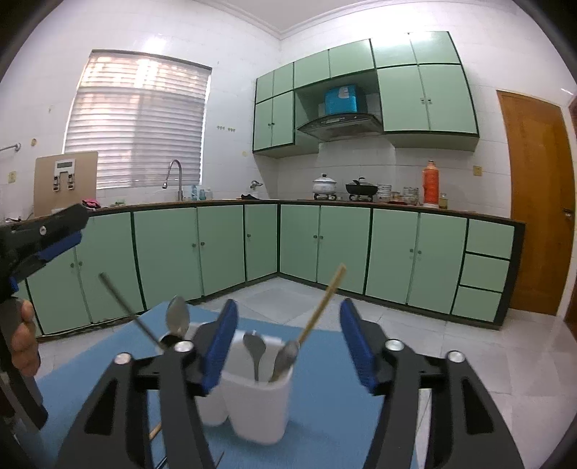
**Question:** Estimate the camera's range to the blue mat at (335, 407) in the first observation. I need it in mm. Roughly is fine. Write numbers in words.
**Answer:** Two hundred forty-two millimetres.

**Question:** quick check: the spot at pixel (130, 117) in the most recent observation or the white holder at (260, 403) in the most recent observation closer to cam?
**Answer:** The white holder at (260, 403) in the most recent observation.

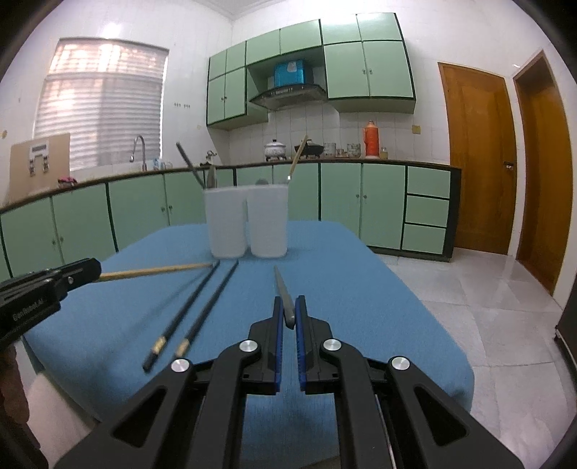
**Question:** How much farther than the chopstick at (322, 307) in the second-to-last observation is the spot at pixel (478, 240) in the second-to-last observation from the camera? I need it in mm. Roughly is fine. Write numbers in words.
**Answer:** Eight hundred fifty-three millimetres.

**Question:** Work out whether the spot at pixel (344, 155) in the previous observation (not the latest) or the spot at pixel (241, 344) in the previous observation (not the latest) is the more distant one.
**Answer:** The spot at pixel (344, 155) in the previous observation (not the latest).

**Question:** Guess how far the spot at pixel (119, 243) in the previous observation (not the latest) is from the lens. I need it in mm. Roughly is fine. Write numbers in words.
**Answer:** One thousand ninety-one millimetres.

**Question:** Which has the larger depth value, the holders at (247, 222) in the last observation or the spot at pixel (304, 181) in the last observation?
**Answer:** The spot at pixel (304, 181) in the last observation.

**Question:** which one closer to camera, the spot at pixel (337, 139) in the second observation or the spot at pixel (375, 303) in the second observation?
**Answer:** The spot at pixel (375, 303) in the second observation.

